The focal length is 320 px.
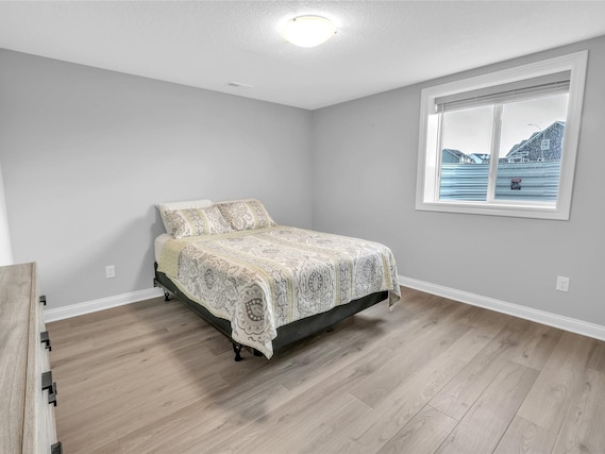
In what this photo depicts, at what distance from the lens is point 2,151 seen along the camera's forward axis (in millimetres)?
2371

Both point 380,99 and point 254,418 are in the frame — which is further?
point 380,99

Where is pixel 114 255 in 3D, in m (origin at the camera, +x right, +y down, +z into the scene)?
(-1.82, 0.28, 2.99)

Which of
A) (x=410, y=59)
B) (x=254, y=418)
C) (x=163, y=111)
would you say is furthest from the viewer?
(x=163, y=111)

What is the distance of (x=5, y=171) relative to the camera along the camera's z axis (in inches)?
94.3

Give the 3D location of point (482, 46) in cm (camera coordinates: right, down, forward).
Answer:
(134, -136, 244)

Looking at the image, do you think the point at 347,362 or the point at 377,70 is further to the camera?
the point at 377,70

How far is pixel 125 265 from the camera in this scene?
10.1ft

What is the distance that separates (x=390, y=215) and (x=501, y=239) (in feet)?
3.79

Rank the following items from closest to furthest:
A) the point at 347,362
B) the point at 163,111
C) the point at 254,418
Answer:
the point at 254,418 → the point at 347,362 → the point at 163,111

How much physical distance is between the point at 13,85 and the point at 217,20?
1.77 m

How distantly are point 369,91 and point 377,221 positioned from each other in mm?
1501

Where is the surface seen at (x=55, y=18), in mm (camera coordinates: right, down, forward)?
(-1536, -1296, 1913)

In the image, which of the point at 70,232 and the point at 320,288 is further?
the point at 70,232

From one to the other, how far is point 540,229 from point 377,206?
1600 millimetres

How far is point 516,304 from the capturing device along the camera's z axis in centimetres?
290

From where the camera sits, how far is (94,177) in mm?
2815

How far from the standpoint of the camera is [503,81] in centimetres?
282

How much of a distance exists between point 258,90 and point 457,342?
3110 mm

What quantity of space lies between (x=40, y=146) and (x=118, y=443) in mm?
2378

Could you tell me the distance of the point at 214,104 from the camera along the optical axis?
3.51m

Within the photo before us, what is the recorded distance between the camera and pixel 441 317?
2.87 m

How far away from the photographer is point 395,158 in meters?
3.64
